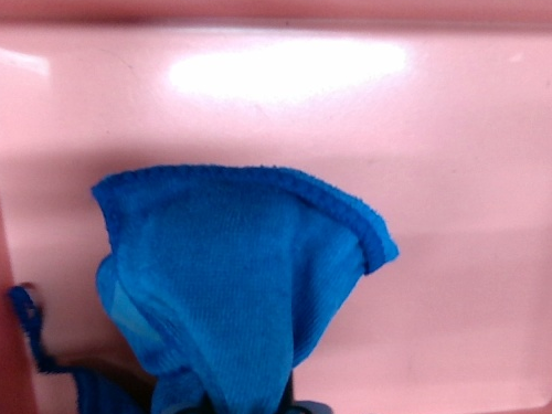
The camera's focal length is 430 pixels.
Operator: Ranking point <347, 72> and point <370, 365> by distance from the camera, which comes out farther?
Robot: point <370, 365>
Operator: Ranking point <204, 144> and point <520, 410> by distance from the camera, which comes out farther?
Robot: point <520, 410>
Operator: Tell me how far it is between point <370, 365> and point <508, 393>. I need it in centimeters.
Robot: 9.2 cm
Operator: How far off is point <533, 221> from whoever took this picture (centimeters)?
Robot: 22.4 cm
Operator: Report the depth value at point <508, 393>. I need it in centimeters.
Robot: 24.9 cm
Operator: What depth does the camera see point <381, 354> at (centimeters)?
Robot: 23.3 cm
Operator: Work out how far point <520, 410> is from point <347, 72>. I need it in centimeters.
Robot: 22.7 cm
